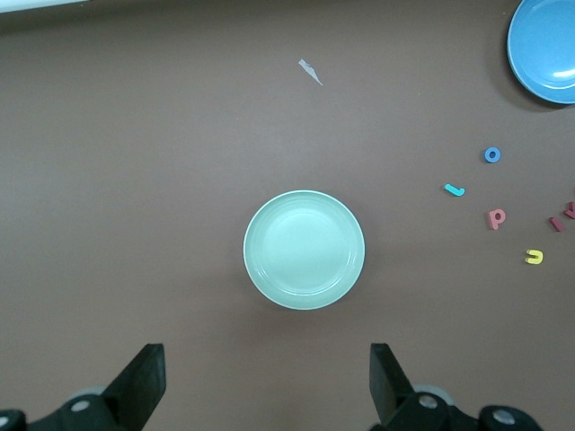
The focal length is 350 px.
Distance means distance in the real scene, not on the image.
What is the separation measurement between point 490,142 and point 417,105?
5.38 inches

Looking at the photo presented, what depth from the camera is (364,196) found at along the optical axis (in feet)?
1.92

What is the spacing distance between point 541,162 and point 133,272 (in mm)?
717

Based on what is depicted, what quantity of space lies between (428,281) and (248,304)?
1.022ft

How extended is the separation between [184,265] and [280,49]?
0.40 meters

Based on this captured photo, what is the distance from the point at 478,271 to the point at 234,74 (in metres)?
0.53

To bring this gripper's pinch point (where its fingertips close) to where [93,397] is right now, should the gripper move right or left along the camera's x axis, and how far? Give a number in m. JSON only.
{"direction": "left", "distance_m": 0.050}

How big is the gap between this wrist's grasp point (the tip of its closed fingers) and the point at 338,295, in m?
0.42

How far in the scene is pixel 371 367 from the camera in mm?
147

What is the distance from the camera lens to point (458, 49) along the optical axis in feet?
1.85

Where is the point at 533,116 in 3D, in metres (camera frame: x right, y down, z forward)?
(0.402, -0.171, 0.570)

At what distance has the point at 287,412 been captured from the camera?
61.8 cm

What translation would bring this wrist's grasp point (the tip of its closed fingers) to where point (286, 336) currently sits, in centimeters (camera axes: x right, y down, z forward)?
(0.3, 14.1, 44.2)

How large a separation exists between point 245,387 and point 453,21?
710mm

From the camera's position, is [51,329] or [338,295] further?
[51,329]

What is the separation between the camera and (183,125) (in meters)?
0.58

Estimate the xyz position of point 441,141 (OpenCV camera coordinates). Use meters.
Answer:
(0.251, -0.130, 0.576)

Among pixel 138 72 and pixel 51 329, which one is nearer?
pixel 138 72

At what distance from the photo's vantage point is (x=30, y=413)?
0.62 m

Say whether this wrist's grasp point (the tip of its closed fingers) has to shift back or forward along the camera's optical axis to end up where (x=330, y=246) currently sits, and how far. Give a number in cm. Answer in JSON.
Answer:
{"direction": "forward", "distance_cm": 42.3}

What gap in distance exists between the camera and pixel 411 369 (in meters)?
0.61

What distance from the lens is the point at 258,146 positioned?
0.58 metres

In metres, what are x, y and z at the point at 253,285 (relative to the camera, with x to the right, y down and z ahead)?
(-0.063, 0.113, 0.600)

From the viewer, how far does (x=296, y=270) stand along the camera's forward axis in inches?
23.30
